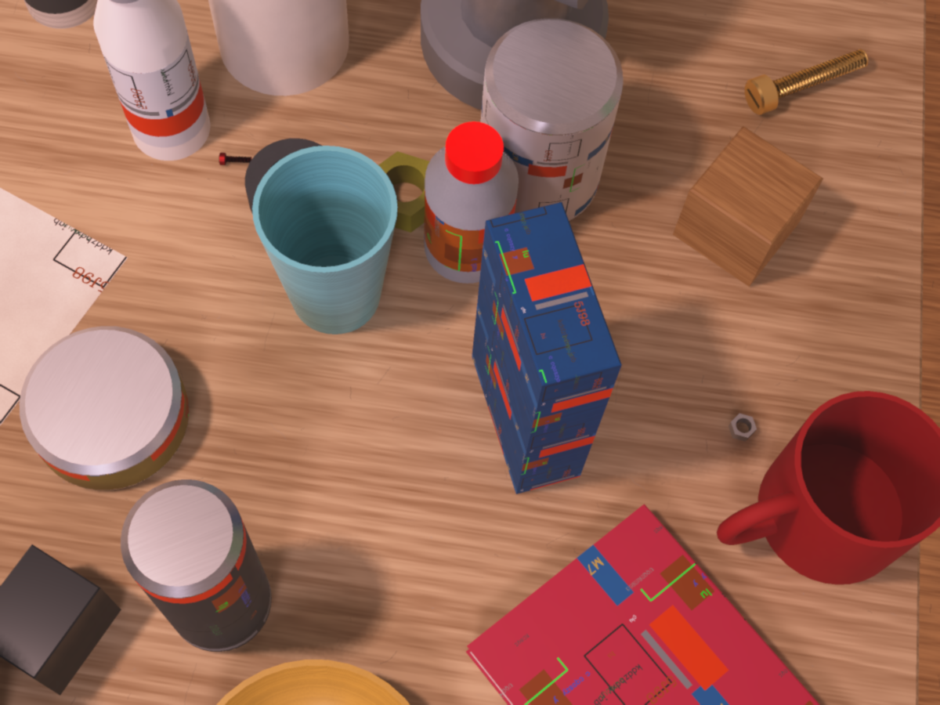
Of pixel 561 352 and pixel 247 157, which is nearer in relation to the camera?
pixel 561 352

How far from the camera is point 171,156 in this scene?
31.46 inches

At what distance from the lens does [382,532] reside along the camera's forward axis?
0.719 m

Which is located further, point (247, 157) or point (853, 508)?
point (247, 157)

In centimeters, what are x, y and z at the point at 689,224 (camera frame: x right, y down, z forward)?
(12.8, -7.4, 77.4)

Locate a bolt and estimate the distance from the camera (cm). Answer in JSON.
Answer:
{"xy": [771, 91], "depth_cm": 81.4}

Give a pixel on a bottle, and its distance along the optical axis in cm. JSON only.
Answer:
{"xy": [466, 198], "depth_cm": 70.1}

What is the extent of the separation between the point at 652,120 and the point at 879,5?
17.9 centimetres

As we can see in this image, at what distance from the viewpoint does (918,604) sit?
71.6cm

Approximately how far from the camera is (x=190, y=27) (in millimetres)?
842

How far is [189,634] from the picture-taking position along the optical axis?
2.129 ft

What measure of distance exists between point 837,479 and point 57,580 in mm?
415

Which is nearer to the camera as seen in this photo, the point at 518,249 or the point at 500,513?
the point at 518,249

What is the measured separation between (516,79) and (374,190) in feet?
0.313

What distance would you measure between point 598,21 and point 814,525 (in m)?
0.338

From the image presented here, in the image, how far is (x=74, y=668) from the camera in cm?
67.7

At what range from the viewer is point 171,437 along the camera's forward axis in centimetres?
70.9

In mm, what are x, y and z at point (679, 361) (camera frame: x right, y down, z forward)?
(120, 5, 765)

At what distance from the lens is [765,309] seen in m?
0.780
